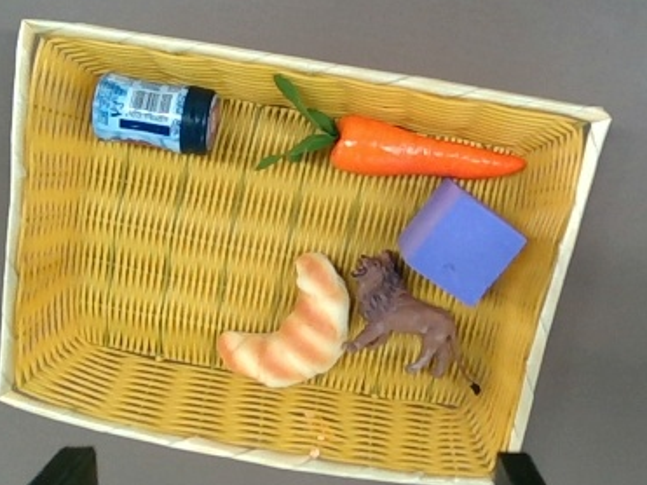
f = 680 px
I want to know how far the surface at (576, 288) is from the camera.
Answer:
Roughly 531 millimetres.
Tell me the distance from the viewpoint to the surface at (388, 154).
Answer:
Roughly 479 millimetres.
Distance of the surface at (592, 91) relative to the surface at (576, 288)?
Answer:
Roughly 154 millimetres.
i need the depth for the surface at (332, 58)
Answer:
Roughly 495 millimetres.
